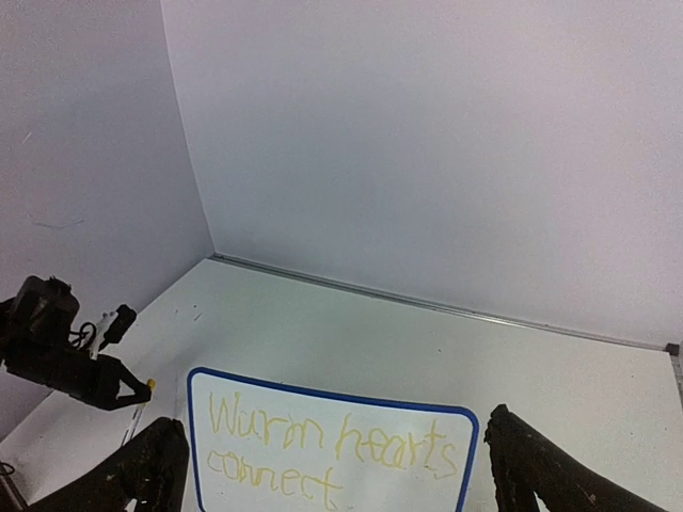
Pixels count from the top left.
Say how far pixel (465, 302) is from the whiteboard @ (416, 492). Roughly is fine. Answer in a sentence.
Going straight from pixel (465, 302) to the whiteboard @ (416, 492) covers 46 cm.
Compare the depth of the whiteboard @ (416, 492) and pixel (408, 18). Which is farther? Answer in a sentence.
Of the whiteboard @ (416, 492) and pixel (408, 18), the one with the larger depth is pixel (408, 18).
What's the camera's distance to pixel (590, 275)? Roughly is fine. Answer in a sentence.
Looking through the camera, pixel (590, 275) is about 54 cm away.
